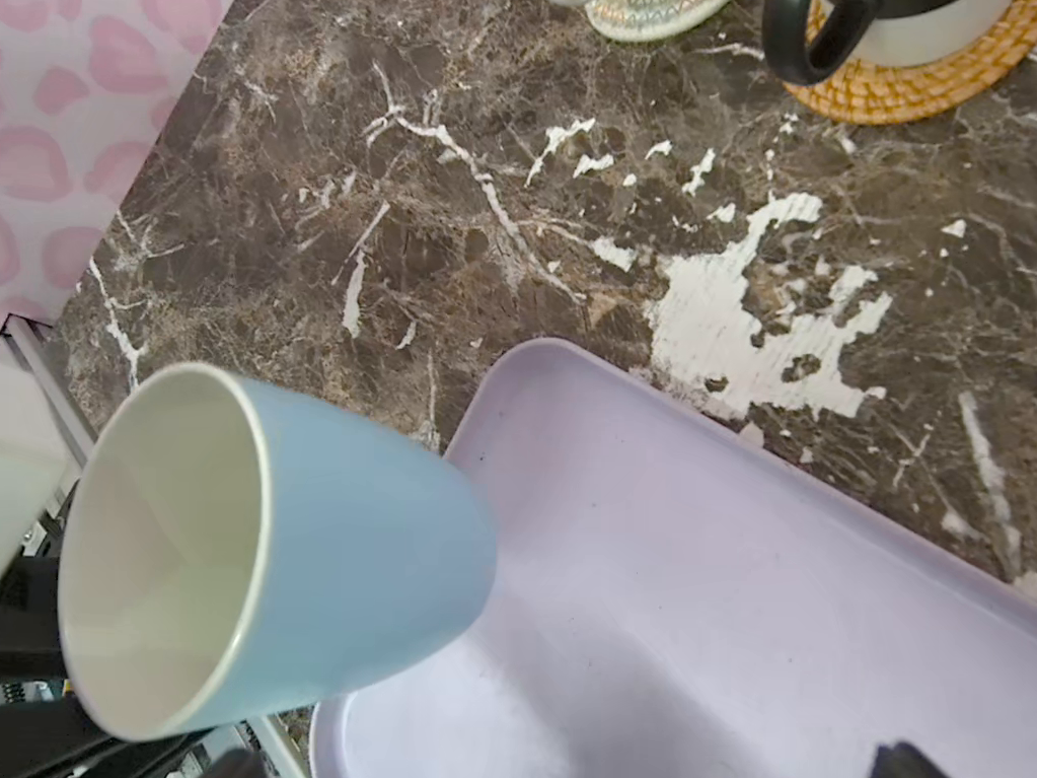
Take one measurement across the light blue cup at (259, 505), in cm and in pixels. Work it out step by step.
Real size: about 8.0 cm
Edges: (230, 373), (304, 706)
Apparent size = sqrt((304 - 230)^2 + (706 - 373)^2) = 341 px
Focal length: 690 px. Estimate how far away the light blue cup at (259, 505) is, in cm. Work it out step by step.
Distance = focal length * real size / apparent size = 690 * 8.0 / 341 = 16.2 cm
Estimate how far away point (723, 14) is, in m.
0.318
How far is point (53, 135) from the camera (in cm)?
54.7
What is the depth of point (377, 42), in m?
0.435
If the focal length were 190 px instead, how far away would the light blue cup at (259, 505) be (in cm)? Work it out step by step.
Distance = focal length * real size / apparent size = 190 * 8.0 / 341 = 4.5 cm
